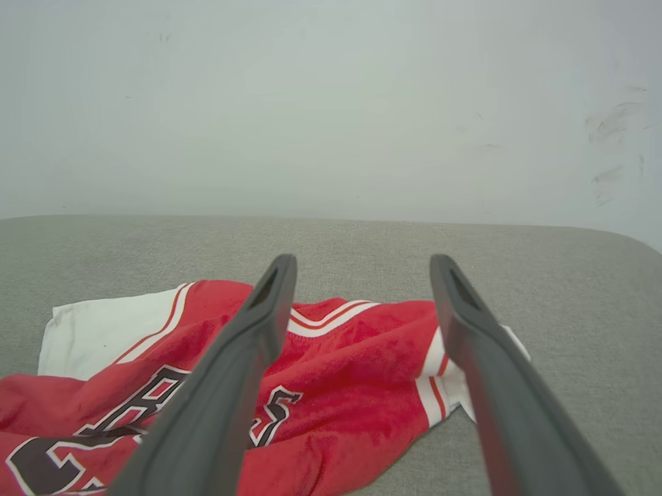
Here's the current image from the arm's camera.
1. What's nearer the camera in this picture, the surface at (105, 137) or the surface at (63, 368)? Reply in plain English.
Of the surface at (63, 368) and the surface at (105, 137), the one nearer the lens is the surface at (63, 368).
2. Need depth of the surface at (418, 479) from the camera. Reply in plain English.
The scene depth at the surface at (418, 479) is 201mm.
3. Which sits in front relative to the camera, the surface at (479, 46) or the surface at (54, 63)? Reply in plain English.
Of the surface at (54, 63) and the surface at (479, 46), the one nearer the lens is the surface at (479, 46).
4. I want to know how far the surface at (478, 48) is from the camera. Reply in plain English.
The camera sees the surface at (478, 48) at a depth of 482mm.
5. Could you work out the distance between the surface at (479, 46) and the surface at (63, 368)? Reply in plain English.
Measured point to point, the surface at (479, 46) and the surface at (63, 368) are 631mm apart.
